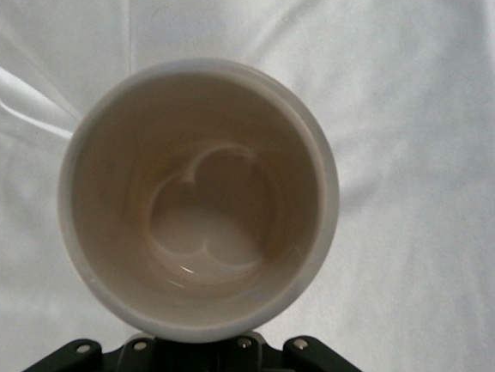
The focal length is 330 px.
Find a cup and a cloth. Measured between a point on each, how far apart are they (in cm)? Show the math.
Cup: pixel (198, 187), depth ≈ 18.5 cm
Cloth: pixel (390, 65), depth ≈ 27.3 cm
Offset in the image plane ≈ 18.4 cm
Depth offset = 27.3 - 18.5 = 8.8 cm
Total distance = √(offset in the image plane² + depth offset²) = √(18.4² + 8.8²) = 20.4 cm
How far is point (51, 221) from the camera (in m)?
0.263
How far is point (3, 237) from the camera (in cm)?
26.2
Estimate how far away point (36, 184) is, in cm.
26.8
